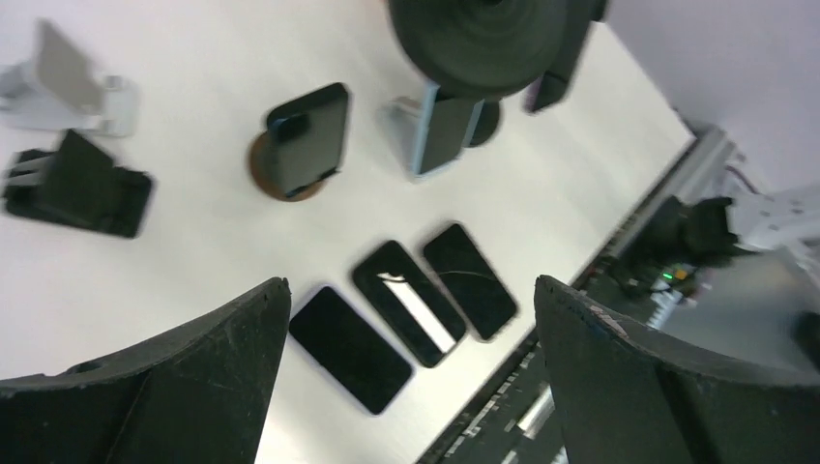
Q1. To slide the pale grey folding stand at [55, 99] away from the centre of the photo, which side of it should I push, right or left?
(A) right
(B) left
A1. A

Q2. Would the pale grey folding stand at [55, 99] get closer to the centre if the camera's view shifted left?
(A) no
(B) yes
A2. B

